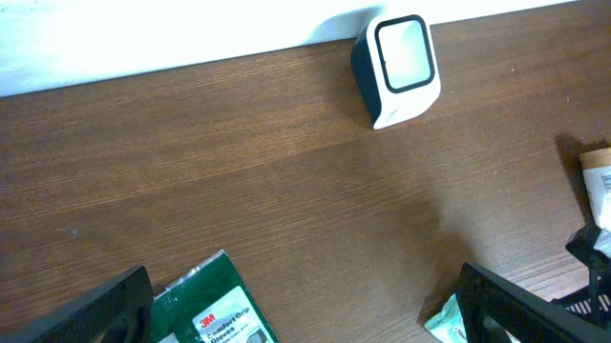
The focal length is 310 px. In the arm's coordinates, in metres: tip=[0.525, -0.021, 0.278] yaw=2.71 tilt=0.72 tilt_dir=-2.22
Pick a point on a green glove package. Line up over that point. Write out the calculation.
Green glove package: at (204, 311)
Spot straight below the gripper: (261, 255)
Error right in the image ≈ -0.060 m
Error up in the image ≈ -0.059 m
Image right, in the arm's axes = (cos(yaw), sin(yaw)) = (cos(2.71), sin(2.71)) = (-0.908, 0.418)
Image up, in the arm's axes = (-sin(yaw), cos(yaw)) = (-0.418, -0.908)
Move = error right × image right + error up × image up = -0.060 × (-0.908, 0.418) + (-0.059) × (-0.418, -0.908) = (0.079, 0.028) m
Target = tip + move = (0.525, -0.021) + (0.079, 0.028) = (0.604, 0.007) m
Length of the move = √(0.079² + 0.028²) = 0.084 m
Lined up already (within 0.02 m)? 0.084 ≥ 0.02, so no
